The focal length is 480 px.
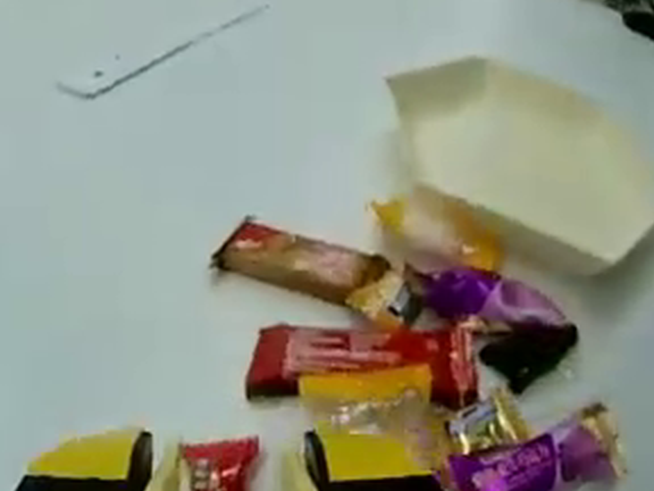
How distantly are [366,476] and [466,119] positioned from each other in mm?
309

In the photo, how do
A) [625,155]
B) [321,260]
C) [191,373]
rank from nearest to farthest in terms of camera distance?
[191,373] → [321,260] → [625,155]

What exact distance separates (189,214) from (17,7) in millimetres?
600

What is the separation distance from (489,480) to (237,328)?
12.8 cm

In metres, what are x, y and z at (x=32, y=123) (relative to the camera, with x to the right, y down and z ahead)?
(-0.233, -0.099, 0.325)

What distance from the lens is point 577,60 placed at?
47.3 cm

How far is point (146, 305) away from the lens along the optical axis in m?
0.217

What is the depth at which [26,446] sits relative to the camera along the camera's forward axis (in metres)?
0.159

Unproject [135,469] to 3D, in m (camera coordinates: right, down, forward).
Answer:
(-0.037, 0.046, 0.085)

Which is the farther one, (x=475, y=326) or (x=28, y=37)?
(x=28, y=37)

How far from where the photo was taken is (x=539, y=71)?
17.05 inches

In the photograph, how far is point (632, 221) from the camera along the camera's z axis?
277 millimetres

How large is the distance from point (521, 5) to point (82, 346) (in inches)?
26.97

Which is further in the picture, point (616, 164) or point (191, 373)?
point (616, 164)

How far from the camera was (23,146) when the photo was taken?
303 millimetres

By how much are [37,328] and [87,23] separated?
444 mm

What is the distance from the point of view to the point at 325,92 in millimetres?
368

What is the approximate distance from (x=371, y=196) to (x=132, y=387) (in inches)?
6.68

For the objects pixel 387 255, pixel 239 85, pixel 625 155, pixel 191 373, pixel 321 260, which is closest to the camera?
pixel 191 373

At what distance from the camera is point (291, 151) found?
1.013 feet

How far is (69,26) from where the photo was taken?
0.478 meters

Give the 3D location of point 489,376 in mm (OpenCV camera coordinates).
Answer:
(75, 58, 204)

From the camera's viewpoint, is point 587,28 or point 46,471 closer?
point 46,471
